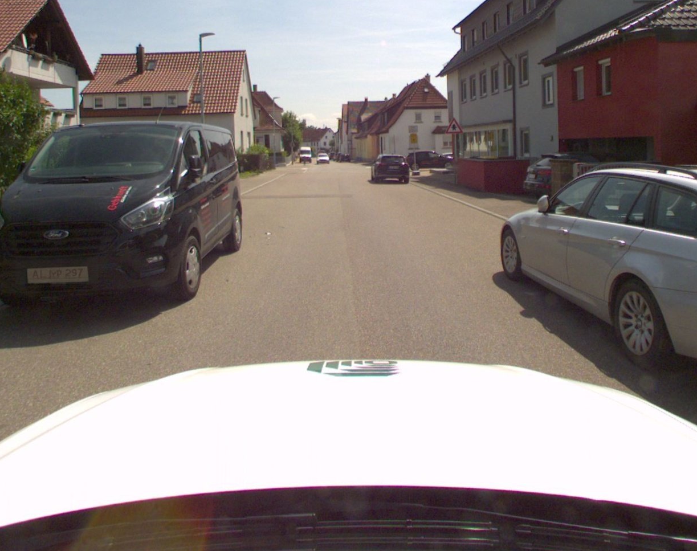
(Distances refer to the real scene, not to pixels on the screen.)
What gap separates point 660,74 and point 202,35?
52.7ft

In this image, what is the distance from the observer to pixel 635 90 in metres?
15.2

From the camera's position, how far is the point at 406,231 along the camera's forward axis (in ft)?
36.0

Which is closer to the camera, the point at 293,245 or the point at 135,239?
the point at 135,239

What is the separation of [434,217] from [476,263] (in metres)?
5.62

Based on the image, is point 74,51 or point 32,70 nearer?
point 32,70

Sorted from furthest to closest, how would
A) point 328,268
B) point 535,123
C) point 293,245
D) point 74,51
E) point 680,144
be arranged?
point 74,51
point 535,123
point 680,144
point 293,245
point 328,268

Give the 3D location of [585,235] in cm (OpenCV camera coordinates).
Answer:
(203, -35, 476)

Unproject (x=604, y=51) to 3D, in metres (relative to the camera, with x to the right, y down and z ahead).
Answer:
(8.17, -6.91, 16.48)

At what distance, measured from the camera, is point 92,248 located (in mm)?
5242

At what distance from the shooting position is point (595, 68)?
56.2ft

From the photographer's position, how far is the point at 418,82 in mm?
60470

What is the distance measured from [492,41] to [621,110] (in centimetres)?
1154

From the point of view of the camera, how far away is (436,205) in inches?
651

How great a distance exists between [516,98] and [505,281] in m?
20.0

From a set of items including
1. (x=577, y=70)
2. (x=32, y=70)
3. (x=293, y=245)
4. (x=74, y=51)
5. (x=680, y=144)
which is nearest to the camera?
(x=293, y=245)

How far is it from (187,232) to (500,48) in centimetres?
2384

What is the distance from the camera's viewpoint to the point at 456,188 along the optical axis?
22991 millimetres

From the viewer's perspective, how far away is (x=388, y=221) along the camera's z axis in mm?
12422

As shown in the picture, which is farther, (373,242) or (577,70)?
(577,70)

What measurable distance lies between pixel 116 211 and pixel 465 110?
3026 cm

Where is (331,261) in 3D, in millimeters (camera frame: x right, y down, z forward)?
(-222, -214, 7823)

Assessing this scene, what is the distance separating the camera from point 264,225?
39.9 feet
